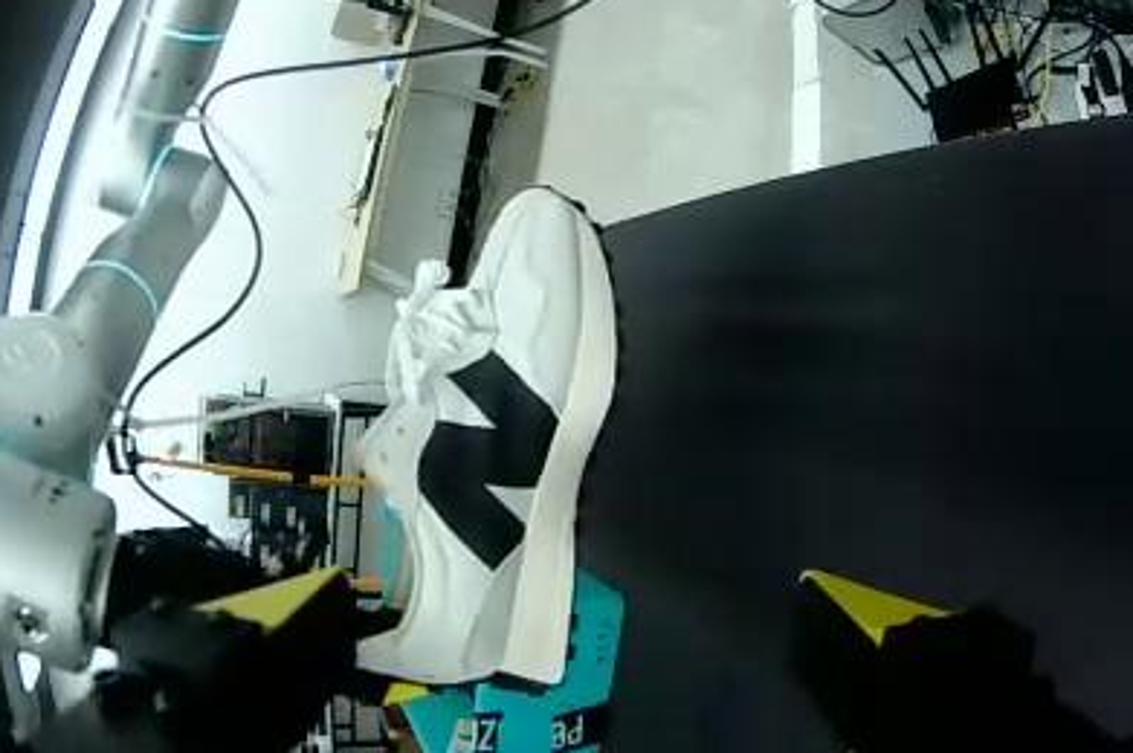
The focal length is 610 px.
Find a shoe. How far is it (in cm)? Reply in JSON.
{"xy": [502, 360], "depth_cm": 30.8}
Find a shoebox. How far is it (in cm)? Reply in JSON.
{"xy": [514, 751], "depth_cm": 54.5}
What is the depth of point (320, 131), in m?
3.055
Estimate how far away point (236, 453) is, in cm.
255.8
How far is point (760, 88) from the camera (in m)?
1.572
